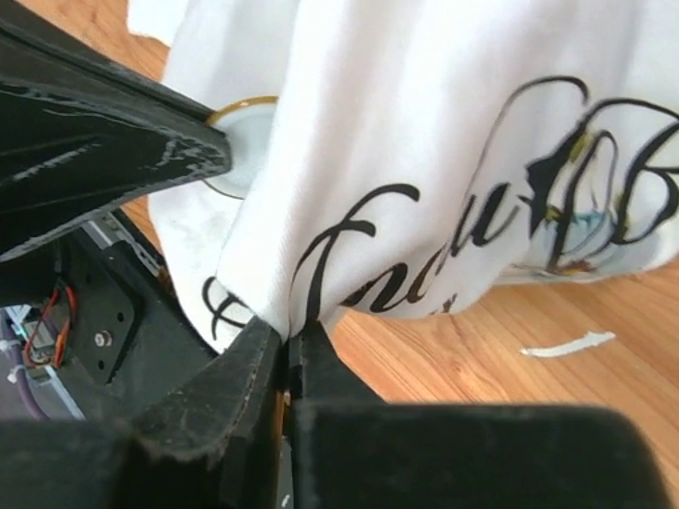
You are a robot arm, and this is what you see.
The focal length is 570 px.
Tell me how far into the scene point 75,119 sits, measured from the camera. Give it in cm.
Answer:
14.2 cm.
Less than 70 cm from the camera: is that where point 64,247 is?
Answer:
Yep.
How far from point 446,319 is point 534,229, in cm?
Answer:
8.9 cm.
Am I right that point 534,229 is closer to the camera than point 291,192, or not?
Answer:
Nope.
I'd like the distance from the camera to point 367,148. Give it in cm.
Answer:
12.1 cm.
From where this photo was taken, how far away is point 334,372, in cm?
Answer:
9.9 cm.
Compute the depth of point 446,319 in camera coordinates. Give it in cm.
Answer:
23.9 cm.
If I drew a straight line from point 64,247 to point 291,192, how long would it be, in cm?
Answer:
31.1 cm.
